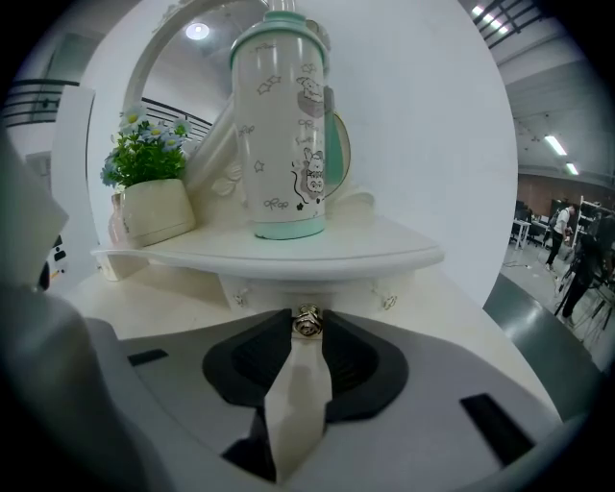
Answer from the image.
[INFO] small cream drawer (x, y): (259, 292)
[INFO] further back: pixel (234, 199) or pixel (317, 165): pixel (234, 199)
[INFO] pixel (288, 316)–pixel (413, 223) distance: 22.5 cm
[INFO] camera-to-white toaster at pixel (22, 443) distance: not in frame
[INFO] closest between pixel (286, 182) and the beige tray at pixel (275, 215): can't see any beige tray
